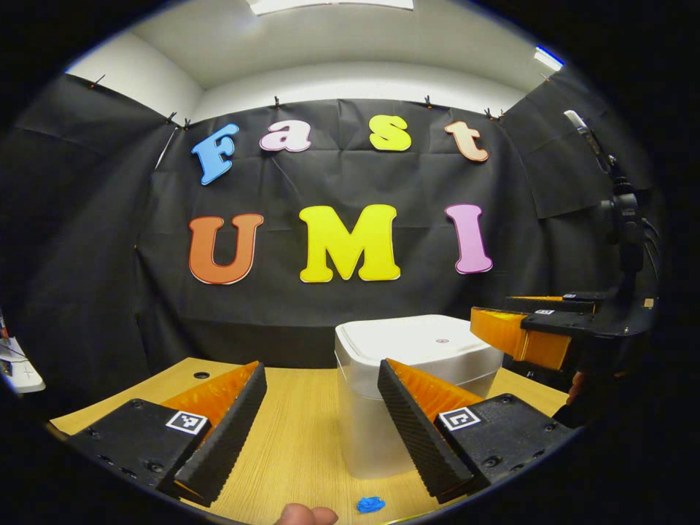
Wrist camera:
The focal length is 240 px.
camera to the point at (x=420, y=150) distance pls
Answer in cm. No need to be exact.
About 83 cm.

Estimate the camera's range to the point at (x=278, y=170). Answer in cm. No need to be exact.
About 78 cm.

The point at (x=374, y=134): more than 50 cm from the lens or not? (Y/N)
Y.

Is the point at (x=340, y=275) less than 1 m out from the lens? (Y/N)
Y.

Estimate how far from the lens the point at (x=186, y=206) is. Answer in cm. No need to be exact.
About 72 cm.

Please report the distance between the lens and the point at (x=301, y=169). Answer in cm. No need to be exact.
About 79 cm.

